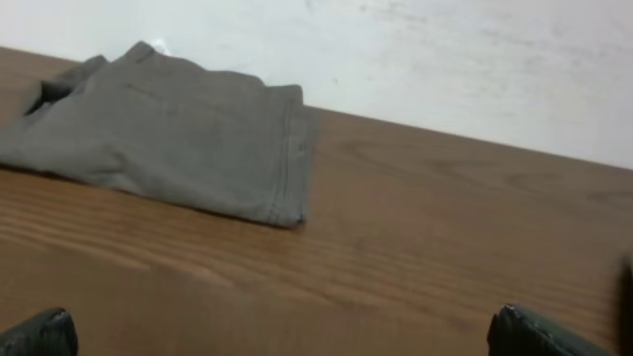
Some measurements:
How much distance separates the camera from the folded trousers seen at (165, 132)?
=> About 41.5 cm.
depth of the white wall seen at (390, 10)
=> About 54.3 cm.
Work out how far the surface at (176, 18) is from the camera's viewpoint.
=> About 55.6 cm.
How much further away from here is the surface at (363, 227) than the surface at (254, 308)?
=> About 10.6 cm.
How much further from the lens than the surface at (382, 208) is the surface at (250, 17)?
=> About 11.0 cm.
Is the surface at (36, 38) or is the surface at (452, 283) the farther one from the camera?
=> The surface at (36, 38).
